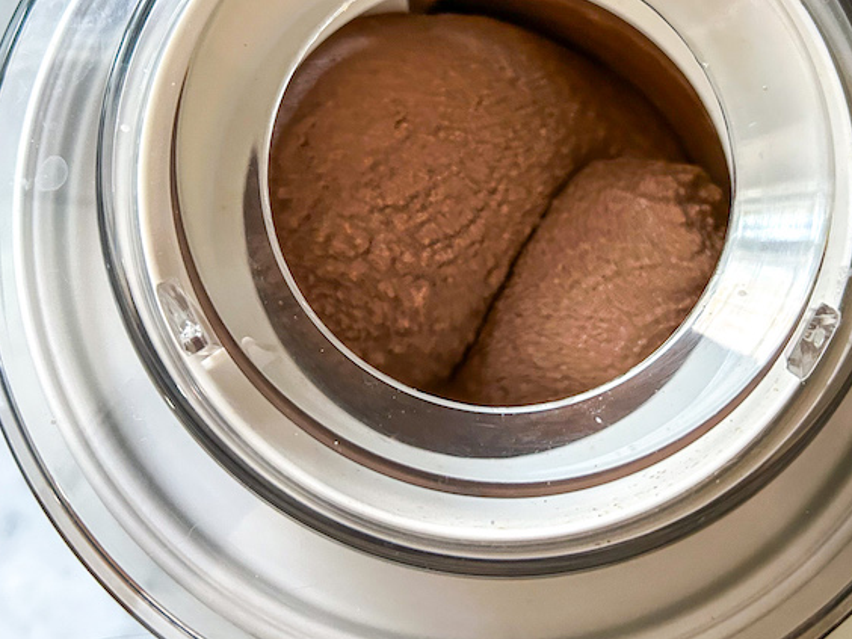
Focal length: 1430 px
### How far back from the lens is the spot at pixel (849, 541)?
Close to 28.1 centimetres.

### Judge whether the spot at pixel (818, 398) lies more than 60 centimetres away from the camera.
No

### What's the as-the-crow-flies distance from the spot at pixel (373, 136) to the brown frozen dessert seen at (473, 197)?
Estimated: 2.5 centimetres.

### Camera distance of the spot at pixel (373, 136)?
That's 29.8 centimetres.

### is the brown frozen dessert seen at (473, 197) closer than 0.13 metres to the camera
No

